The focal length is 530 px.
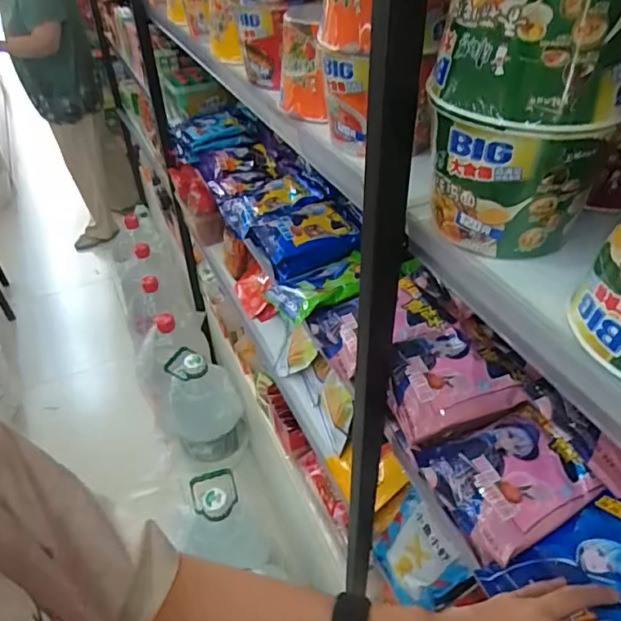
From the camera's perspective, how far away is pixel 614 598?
1.425 feet

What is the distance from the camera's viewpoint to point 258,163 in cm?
119.5

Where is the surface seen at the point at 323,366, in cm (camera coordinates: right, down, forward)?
(2.7, 11.4, 108.4)

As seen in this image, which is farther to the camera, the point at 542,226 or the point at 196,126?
the point at 196,126

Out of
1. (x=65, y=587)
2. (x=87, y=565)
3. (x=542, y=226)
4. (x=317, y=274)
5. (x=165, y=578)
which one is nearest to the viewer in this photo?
(x=65, y=587)

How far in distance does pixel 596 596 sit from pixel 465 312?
31.0cm

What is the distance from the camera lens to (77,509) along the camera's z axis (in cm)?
32.3

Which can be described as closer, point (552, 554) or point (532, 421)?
point (552, 554)

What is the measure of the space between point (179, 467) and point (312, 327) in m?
1.305

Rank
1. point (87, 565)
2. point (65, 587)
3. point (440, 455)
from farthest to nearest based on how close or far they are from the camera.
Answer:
1. point (440, 455)
2. point (87, 565)
3. point (65, 587)

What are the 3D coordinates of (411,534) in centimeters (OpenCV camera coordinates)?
(13.9, 31.0, 74.1)

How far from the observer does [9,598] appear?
229 millimetres

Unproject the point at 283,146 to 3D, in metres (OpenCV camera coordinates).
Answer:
(-0.057, -0.344, 1.120)

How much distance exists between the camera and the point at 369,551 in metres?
0.871

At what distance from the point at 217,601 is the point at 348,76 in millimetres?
476

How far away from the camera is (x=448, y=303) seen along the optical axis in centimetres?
66.7

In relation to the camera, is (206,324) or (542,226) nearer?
(542,226)

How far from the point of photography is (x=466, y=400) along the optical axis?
0.571m

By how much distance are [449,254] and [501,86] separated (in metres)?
0.146

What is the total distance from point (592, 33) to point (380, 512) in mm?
758

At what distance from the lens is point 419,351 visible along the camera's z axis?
62.7 centimetres

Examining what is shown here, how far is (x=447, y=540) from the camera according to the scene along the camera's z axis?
70.1cm

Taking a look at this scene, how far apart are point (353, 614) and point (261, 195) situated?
795mm
